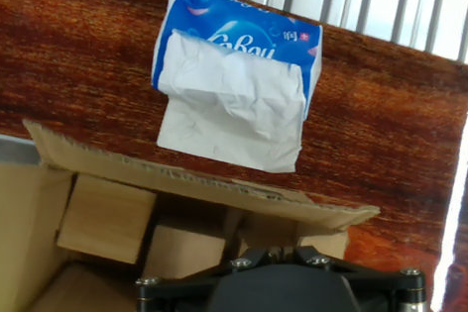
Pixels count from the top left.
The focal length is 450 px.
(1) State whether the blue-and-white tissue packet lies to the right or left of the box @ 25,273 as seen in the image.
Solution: right
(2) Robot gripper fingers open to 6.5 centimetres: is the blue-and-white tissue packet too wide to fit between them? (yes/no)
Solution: yes
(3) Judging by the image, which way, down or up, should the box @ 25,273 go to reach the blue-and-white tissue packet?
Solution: up
